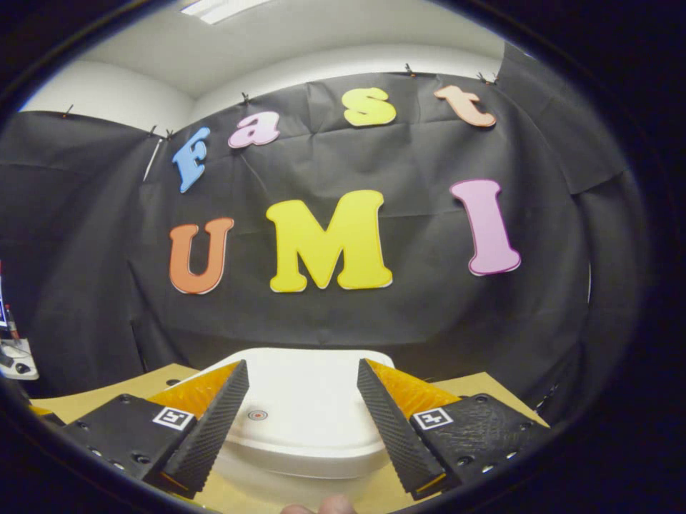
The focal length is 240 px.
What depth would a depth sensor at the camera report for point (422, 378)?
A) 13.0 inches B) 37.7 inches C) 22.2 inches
C
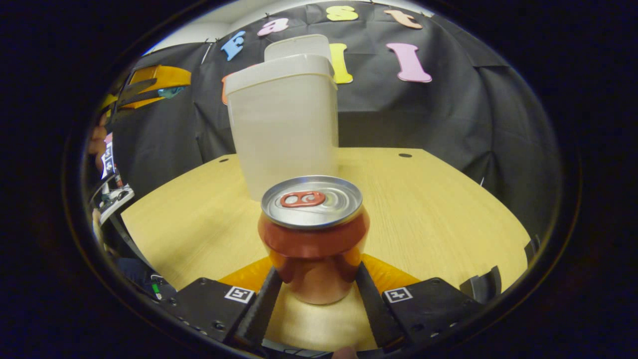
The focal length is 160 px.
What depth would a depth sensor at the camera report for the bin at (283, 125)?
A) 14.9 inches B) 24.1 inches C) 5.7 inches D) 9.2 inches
D
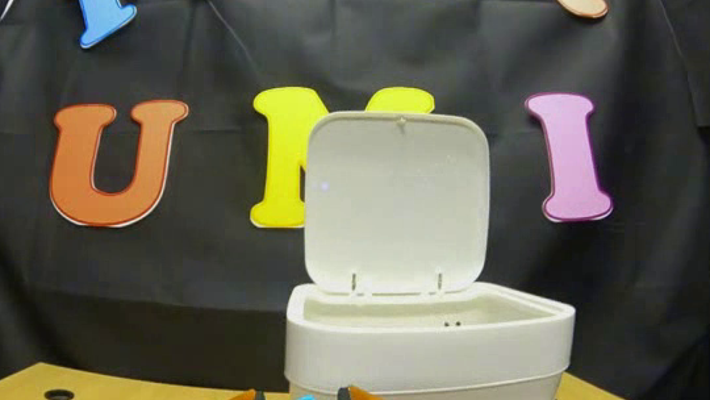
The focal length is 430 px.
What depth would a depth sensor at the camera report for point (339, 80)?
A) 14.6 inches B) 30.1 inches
B
